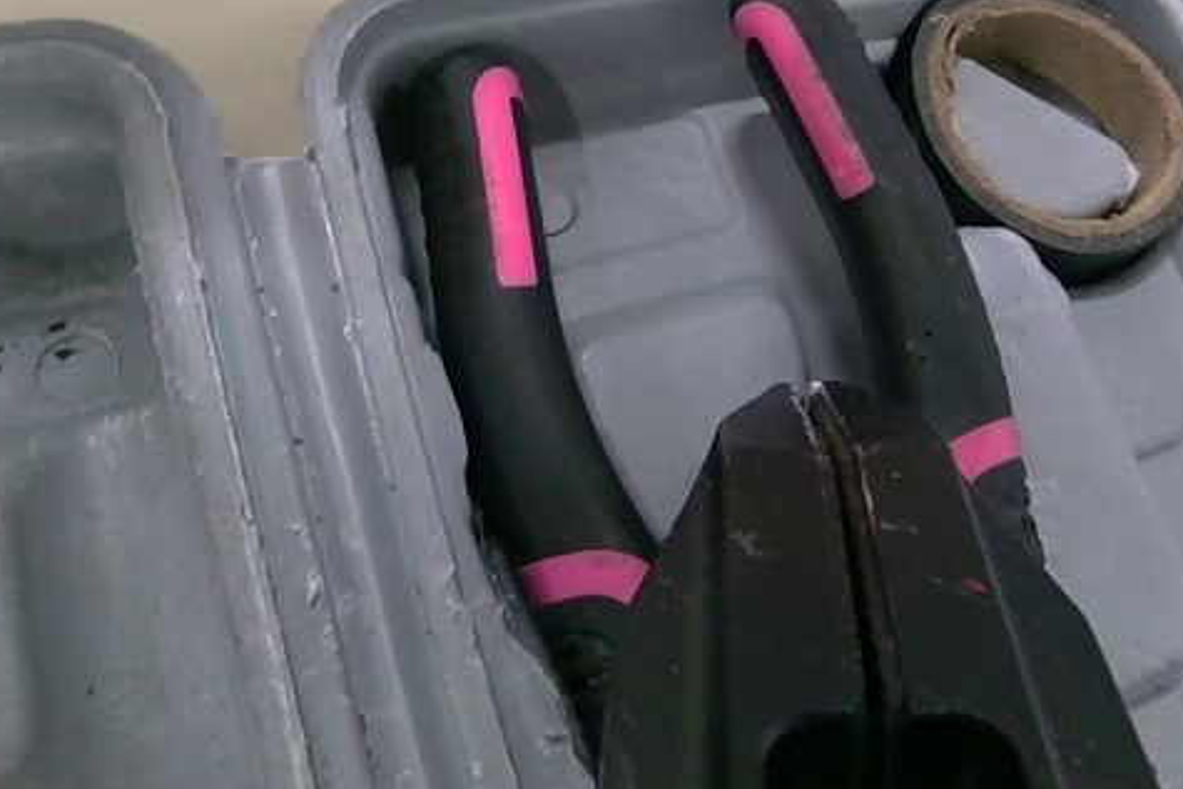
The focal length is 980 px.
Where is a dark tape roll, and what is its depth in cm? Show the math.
Position in the image: (1034, 31)
Opposite edges: (925, 16), (1159, 237)
Size in pixels = √((1159 - 925)² + (237 - 16)²) = 322 px
Physical size ≈ 4.2 cm
Depth = focal length × physical size / size in pixels = 980 × 4.2 / 322 = 12.8 cm
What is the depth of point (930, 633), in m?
0.060
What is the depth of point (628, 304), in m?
0.112
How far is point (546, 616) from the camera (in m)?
0.092
